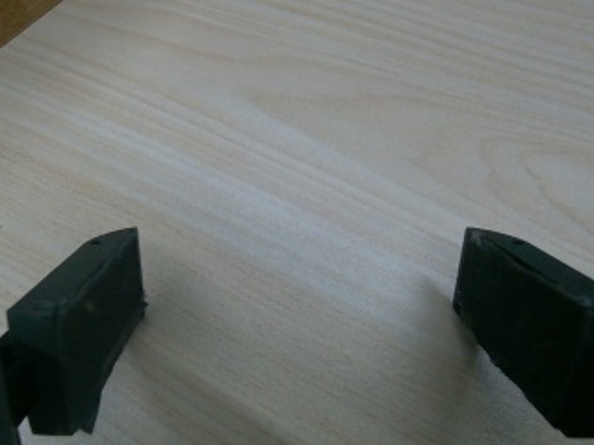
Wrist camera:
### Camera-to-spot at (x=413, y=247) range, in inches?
Around 4.7 in.

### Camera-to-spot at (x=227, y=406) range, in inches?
Around 3.7 in.

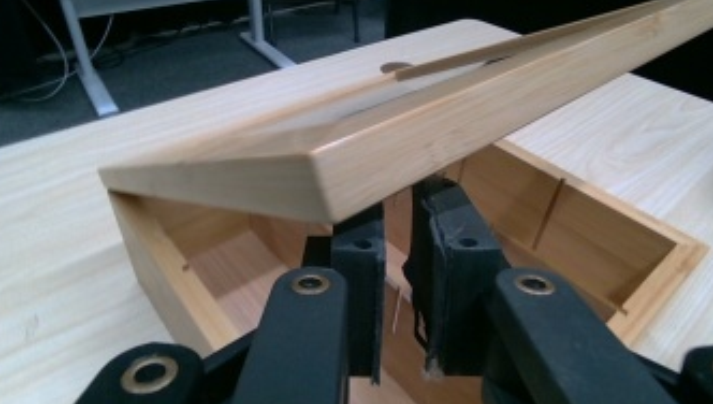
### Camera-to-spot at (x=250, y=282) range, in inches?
Around 11.9 in.

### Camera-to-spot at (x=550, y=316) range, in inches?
Around 2.5 in.

